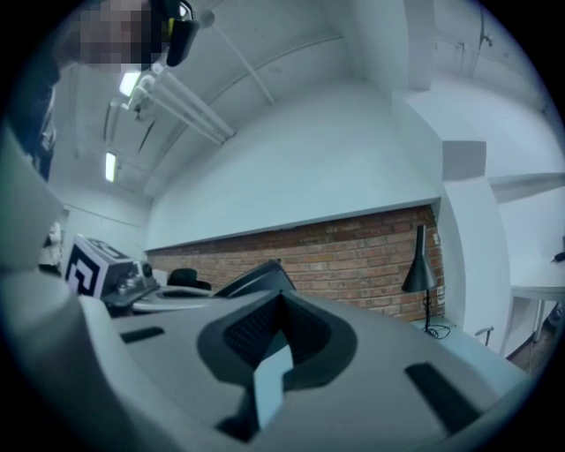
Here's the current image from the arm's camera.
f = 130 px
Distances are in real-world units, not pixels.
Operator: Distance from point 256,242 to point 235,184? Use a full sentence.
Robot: The distance of point 235,184 from point 256,242 is about 22.1 in.
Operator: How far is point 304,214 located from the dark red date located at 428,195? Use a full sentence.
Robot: I can't find the dark red date in this picture.
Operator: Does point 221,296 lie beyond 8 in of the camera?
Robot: nope
